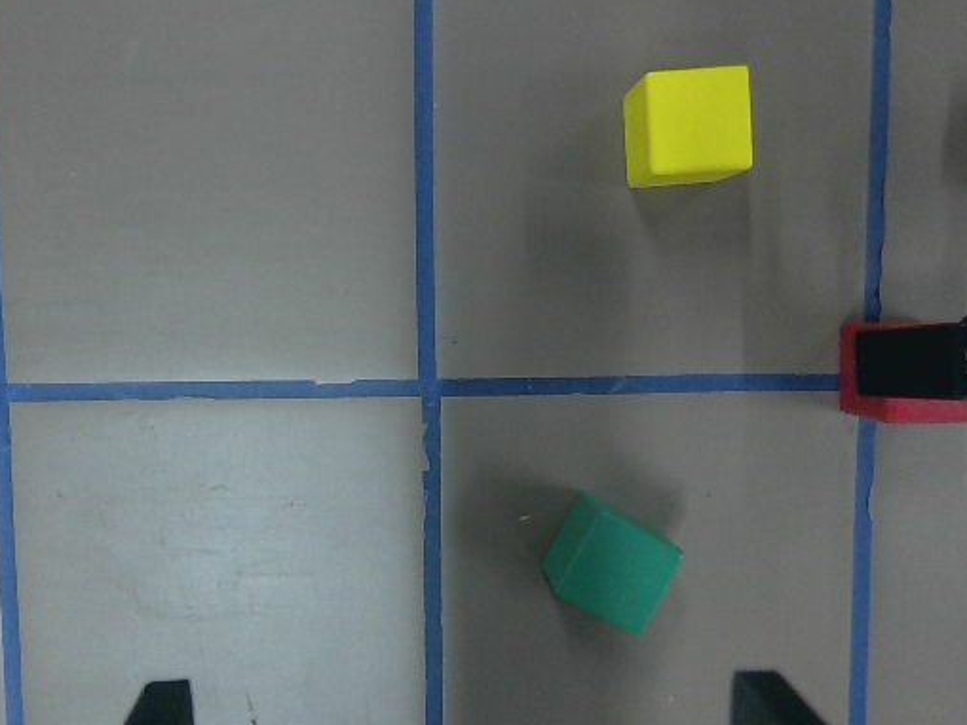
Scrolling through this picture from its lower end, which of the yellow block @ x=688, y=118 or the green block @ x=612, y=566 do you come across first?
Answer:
the green block
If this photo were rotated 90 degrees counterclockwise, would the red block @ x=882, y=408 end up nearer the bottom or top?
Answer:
top
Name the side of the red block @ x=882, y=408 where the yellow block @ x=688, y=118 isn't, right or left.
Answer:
right
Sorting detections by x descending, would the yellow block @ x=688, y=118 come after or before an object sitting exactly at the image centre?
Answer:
before
